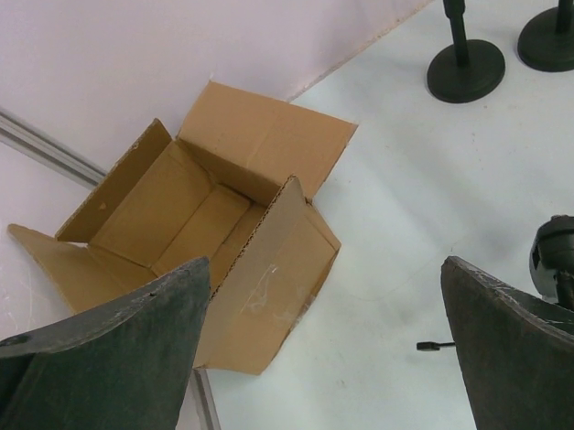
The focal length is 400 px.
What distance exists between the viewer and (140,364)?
99 millimetres

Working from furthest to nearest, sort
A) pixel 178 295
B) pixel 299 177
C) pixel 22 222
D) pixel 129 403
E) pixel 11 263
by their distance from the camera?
1. pixel 22 222
2. pixel 11 263
3. pixel 299 177
4. pixel 178 295
5. pixel 129 403

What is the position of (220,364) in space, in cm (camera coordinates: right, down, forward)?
(-6.9, 15.7, 42.1)

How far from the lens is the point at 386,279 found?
1.582ft

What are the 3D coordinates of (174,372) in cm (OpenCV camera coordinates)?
(-3.3, 4.6, 11.9)

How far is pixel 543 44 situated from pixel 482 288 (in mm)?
551

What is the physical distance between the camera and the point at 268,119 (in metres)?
0.52

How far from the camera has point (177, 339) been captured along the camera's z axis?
0.397 ft

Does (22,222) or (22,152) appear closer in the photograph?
(22,222)

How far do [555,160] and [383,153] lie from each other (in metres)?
0.22

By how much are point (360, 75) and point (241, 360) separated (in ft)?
1.59

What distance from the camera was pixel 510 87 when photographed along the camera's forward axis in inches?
20.14

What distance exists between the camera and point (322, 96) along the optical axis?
67.9cm

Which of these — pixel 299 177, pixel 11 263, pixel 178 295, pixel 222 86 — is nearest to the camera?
pixel 178 295

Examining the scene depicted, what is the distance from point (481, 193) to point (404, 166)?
112 millimetres

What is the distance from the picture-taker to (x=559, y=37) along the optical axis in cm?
48.8

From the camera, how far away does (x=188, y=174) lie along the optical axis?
0.65 metres

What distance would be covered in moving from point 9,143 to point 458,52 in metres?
0.65

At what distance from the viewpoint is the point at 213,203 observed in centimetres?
67.6

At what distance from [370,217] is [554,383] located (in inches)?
18.36

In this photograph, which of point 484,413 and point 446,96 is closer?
point 484,413

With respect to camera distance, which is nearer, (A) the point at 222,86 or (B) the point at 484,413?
(B) the point at 484,413

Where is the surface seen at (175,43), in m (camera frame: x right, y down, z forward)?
(-0.163, -0.254, 0.600)
